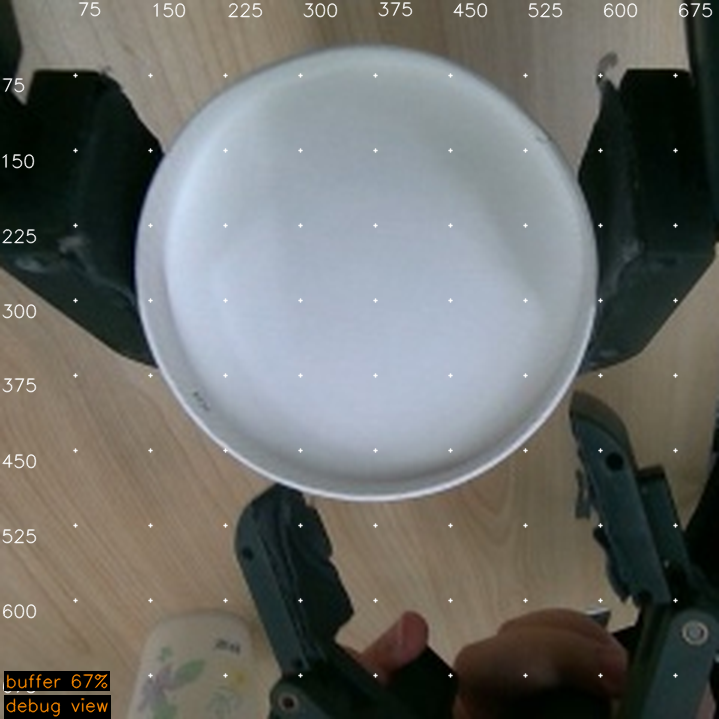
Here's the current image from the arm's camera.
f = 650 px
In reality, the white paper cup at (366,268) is 2.1 inches wide.
